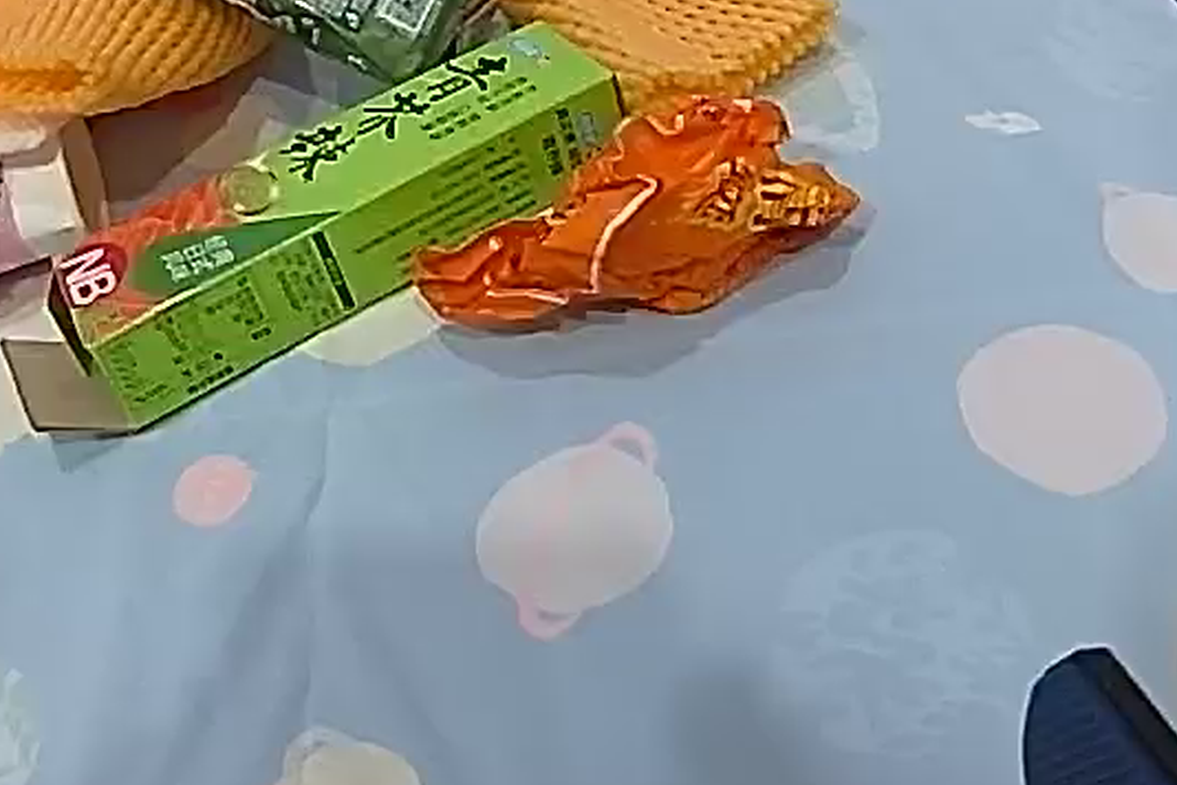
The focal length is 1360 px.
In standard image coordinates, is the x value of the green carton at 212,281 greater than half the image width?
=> no
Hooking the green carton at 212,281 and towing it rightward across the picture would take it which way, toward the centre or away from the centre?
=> toward the centre
